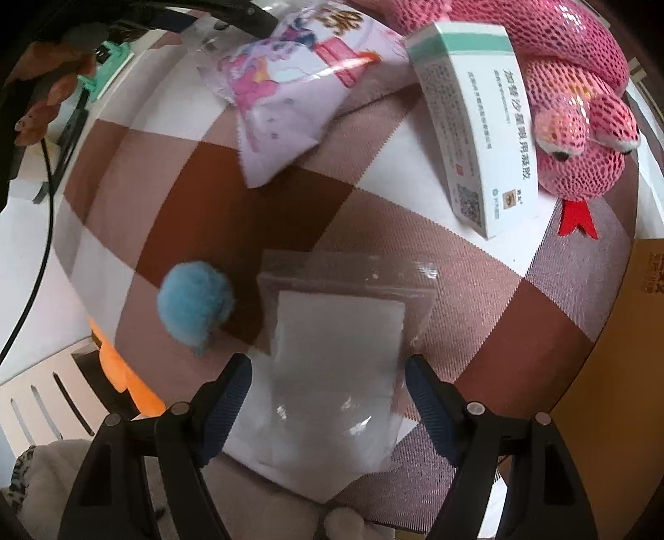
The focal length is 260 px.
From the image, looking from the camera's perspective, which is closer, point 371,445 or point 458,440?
point 458,440

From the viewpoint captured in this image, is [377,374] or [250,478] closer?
[377,374]

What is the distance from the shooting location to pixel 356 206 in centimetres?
12.4

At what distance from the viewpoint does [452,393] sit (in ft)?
0.266

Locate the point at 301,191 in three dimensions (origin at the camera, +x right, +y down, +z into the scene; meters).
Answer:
(-0.013, -0.050, 0.127)

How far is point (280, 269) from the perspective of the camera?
13.2cm

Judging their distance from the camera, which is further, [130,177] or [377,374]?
[130,177]

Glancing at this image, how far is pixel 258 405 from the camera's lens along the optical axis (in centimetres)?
14.1

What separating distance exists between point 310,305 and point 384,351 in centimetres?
4.3

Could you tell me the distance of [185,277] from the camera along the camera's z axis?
0.378ft

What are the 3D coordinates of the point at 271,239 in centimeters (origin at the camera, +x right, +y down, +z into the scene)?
(-2.9, -2.6, 13.2)

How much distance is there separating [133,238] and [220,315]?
106 millimetres

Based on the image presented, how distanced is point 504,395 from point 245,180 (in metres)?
0.201

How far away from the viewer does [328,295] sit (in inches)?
4.81

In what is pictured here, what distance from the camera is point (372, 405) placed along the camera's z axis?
12.4 centimetres

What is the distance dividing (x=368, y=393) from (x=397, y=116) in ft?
0.499

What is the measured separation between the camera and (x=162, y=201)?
14.2 cm

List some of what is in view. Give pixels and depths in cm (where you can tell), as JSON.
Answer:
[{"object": "brown cardboard box", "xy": [639, 332]}, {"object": "orange toy", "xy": [125, 374]}, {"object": "snake", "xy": [573, 104]}, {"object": "blue pompom", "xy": [195, 303], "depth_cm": 11.4}, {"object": "white chair", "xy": [46, 399]}]
